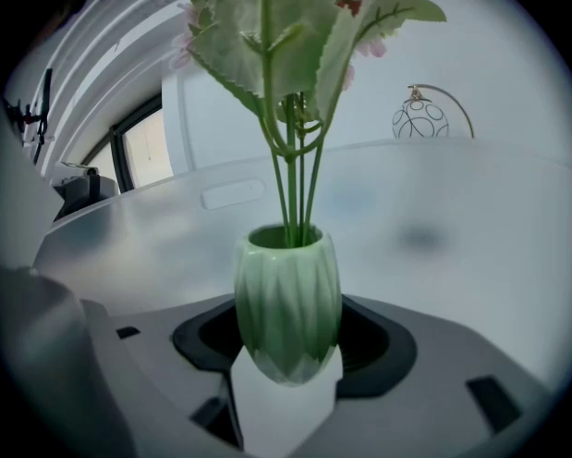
Checking: how far is point (255, 119) from my camera right now?
Answer:
Close to 56.8 cm.
How much distance lies between point (201, 154) and point (201, 116), point to point?
Answer:
Close to 20.3 cm.
Report the point-to-point distance between point (253, 134) and point (255, 119).
Answer:
I get 7.4 cm.
Depth to point (201, 116), please.
Answer:
Depth: 53.9 cm.
Let me check the distance from point (187, 131) to point (194, 153).
Answer:
12.7 cm or so.
